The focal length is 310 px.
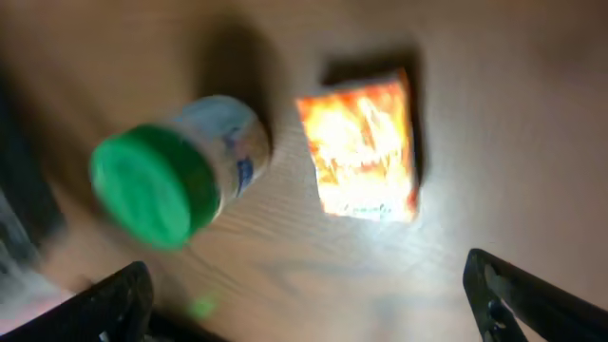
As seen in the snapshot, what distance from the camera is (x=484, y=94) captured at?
14.5 cm

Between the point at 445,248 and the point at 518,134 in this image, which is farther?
the point at 445,248

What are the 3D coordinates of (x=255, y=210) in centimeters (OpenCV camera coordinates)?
(-3.7, 3.3, 24.9)

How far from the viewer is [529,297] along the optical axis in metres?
0.068

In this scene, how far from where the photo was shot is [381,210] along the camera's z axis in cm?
16.6

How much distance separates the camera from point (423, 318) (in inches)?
9.03

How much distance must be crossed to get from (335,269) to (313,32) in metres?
0.173

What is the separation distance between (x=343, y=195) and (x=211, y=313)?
0.286 meters

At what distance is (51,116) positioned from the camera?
306 mm

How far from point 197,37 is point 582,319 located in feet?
0.702

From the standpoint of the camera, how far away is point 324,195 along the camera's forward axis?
176 mm

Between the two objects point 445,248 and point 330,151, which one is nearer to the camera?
point 330,151

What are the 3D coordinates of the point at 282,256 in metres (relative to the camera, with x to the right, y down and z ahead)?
(-0.016, 0.073, 0.263)

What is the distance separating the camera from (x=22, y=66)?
287 mm

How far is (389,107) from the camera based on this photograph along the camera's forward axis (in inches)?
5.48

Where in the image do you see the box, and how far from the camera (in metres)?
[366, 151], 0.152 metres

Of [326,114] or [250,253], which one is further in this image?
[250,253]

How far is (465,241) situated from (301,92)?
0.438 feet
